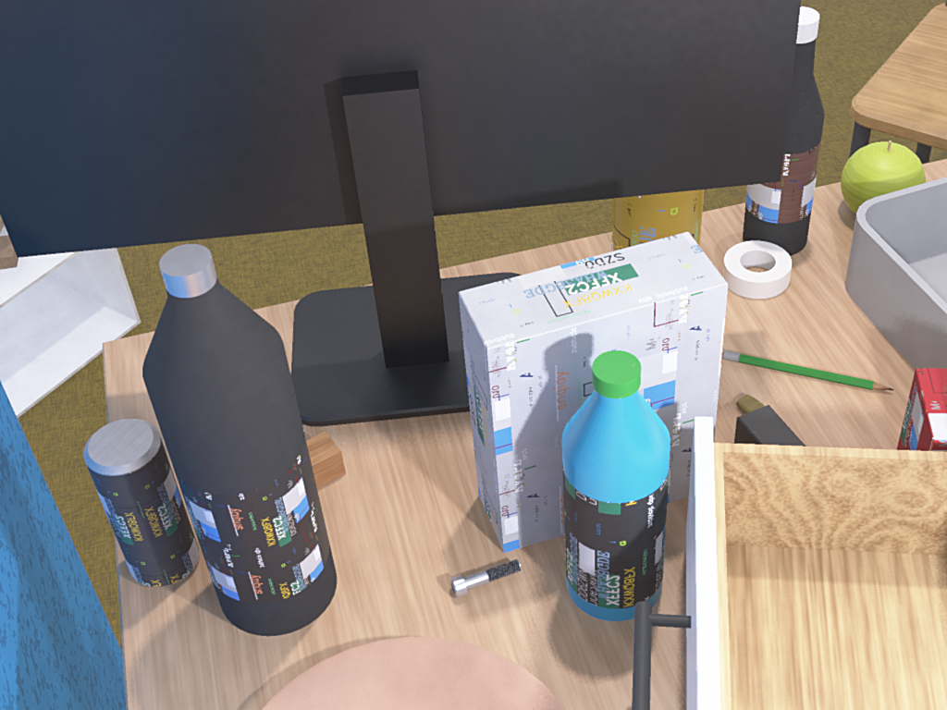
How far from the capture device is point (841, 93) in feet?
9.592

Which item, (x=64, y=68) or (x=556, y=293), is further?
(x=64, y=68)

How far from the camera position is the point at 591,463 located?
31.68 inches

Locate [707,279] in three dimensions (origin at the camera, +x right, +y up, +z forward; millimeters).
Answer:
(155, 50, 848)

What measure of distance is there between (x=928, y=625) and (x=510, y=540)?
0.970ft

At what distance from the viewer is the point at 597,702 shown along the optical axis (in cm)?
85.9

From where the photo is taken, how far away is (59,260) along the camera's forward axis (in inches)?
89.77

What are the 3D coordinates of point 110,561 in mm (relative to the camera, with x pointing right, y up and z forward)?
(-588, -335, 2068)

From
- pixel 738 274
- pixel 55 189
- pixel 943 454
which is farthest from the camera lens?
pixel 738 274

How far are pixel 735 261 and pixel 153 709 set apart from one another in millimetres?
629

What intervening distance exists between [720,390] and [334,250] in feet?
5.435

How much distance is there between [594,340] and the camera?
0.839 meters

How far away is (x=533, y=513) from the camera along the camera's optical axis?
0.936 meters

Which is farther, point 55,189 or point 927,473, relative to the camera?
point 55,189

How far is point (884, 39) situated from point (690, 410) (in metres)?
2.460

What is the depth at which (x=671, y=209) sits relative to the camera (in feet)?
3.611

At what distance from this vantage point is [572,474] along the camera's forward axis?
822 millimetres
